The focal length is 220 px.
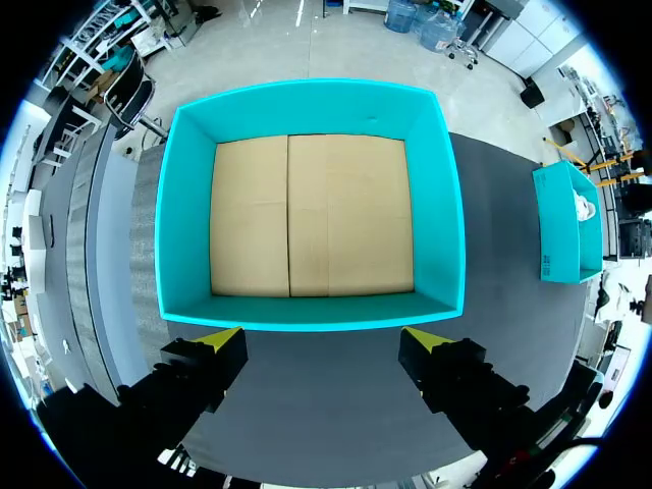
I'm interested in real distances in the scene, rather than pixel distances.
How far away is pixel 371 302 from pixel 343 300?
4.6 centimetres

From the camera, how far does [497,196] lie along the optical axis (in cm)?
35.1

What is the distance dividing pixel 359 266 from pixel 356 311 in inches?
4.09

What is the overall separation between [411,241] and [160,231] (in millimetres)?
378

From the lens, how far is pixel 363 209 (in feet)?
1.133

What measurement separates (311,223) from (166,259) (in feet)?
0.739

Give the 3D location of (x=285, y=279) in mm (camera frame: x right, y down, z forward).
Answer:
(-62, 48, 340)

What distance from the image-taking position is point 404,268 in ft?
1.136

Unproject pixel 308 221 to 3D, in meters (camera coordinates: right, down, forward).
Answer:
(-0.026, -0.045, 0.345)

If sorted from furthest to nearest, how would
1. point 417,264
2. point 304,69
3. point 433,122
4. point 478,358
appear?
point 304,69 → point 417,264 → point 433,122 → point 478,358

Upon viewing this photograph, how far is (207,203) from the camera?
1.086 ft

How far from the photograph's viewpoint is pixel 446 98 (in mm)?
817

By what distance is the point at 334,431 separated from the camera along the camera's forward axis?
13.61 inches

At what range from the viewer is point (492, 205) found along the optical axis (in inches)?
13.81

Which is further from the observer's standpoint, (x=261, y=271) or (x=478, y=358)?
(x=261, y=271)

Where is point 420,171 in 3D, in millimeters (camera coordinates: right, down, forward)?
(151, -123, 300)

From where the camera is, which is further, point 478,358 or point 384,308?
point 384,308

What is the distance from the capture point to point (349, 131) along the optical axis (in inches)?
13.25

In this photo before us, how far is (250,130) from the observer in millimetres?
317

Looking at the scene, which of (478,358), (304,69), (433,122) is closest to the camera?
(478,358)

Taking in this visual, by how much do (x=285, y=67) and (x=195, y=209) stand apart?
1.002 m

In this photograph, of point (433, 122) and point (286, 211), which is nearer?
point (433, 122)

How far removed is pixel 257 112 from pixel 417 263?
34.9cm
